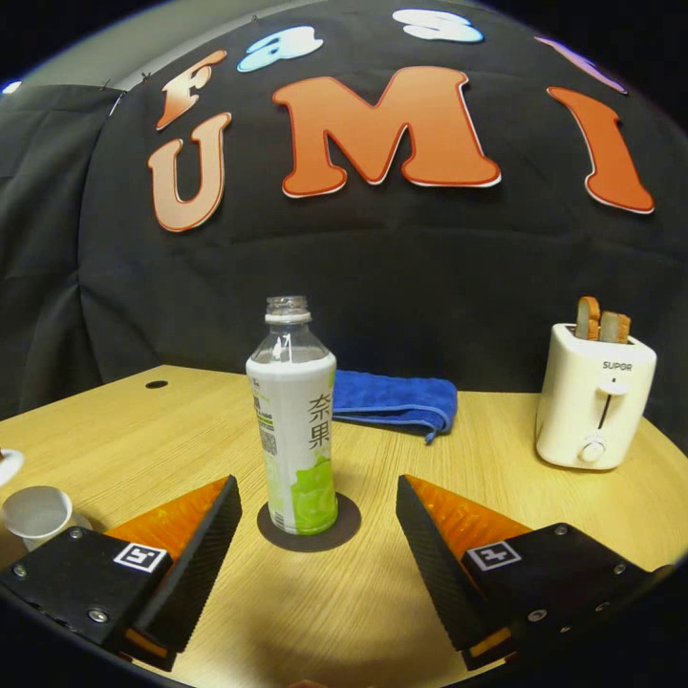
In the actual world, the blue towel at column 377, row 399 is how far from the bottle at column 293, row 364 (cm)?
26.3 centimetres.
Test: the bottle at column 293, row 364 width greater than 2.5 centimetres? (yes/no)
Yes.
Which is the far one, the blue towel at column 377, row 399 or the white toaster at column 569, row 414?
The blue towel.
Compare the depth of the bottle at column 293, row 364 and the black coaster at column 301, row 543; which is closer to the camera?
The bottle.
